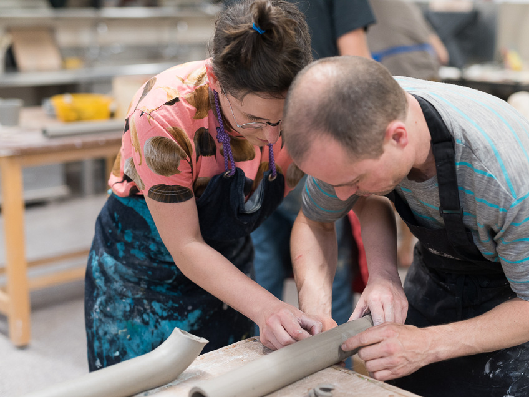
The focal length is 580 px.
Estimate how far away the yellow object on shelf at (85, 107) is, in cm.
275.0
